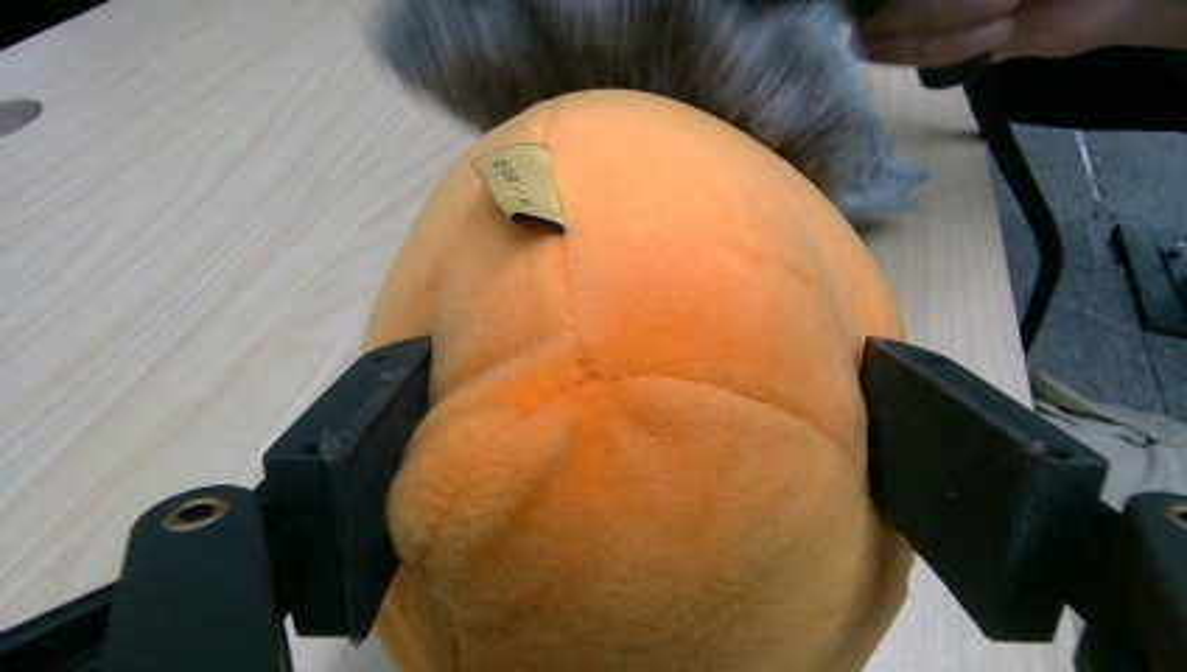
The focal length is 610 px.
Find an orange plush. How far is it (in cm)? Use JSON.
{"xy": [639, 527], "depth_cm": 7.0}
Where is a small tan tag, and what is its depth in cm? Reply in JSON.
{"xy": [513, 169], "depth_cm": 8.7}
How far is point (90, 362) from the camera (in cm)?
21.7
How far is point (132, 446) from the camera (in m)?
0.193
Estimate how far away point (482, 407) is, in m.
0.073
